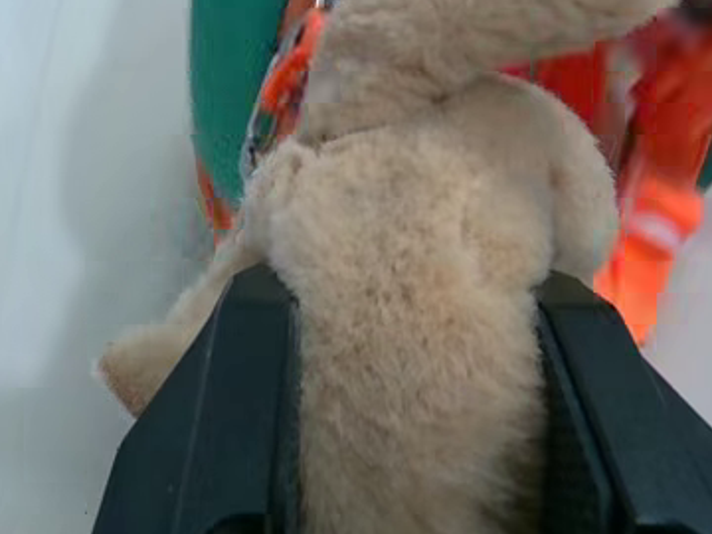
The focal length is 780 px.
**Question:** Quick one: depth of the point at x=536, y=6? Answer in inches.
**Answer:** I'd say 3 in.

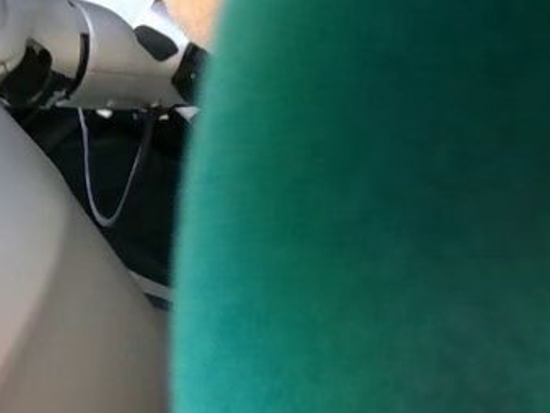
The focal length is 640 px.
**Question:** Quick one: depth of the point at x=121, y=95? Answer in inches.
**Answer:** I'd say 16 in.

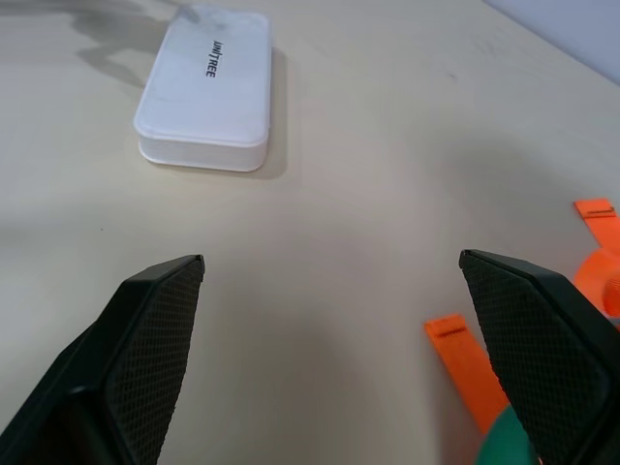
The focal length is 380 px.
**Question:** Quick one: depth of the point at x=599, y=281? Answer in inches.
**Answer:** I'd say 9 in.

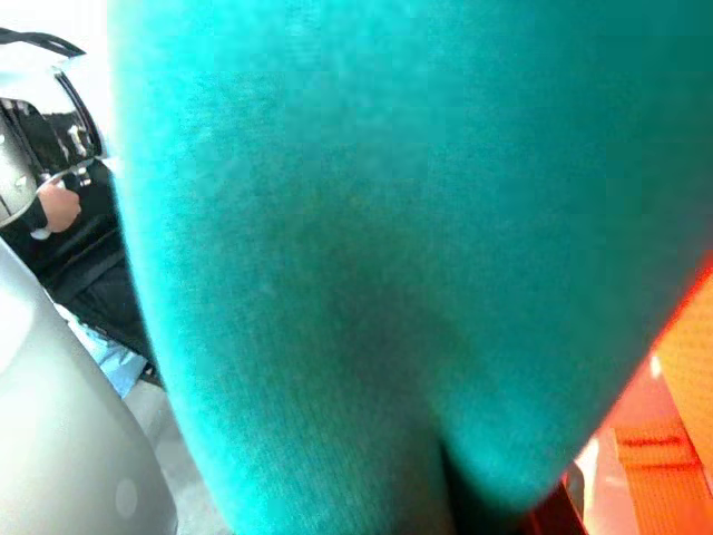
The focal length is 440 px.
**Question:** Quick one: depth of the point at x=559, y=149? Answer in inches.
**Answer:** I'd say 2 in.

